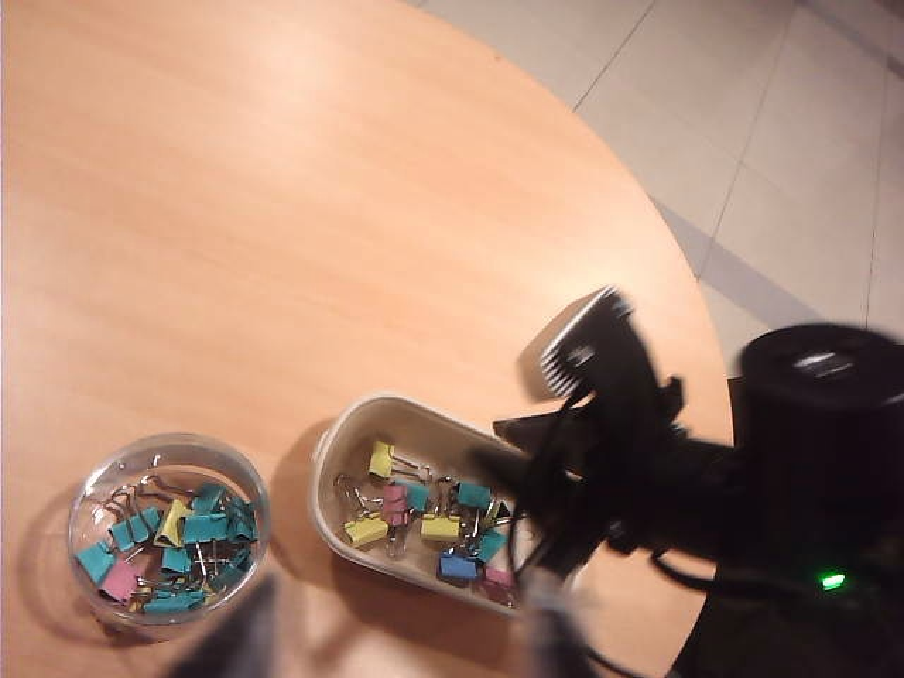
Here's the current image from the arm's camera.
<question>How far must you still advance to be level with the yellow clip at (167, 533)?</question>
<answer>19.8 cm more.</answer>
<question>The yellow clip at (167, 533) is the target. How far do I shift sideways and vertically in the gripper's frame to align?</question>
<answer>The gripper should go 15.9 cm left and 19.1 cm down.</answer>
